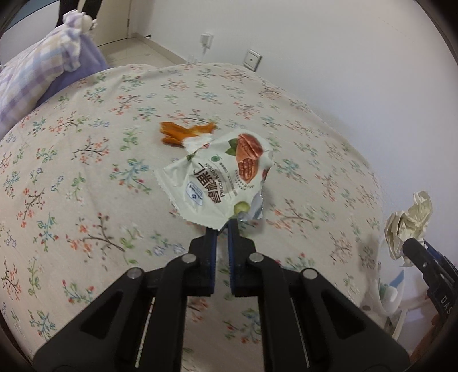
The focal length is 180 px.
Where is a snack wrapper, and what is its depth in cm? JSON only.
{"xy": [213, 185], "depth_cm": 13.9}
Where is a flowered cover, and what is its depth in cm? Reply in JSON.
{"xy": [86, 212], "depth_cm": 13.7}
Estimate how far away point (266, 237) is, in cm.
17.3
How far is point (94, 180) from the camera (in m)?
0.16
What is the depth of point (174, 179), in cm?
14.4
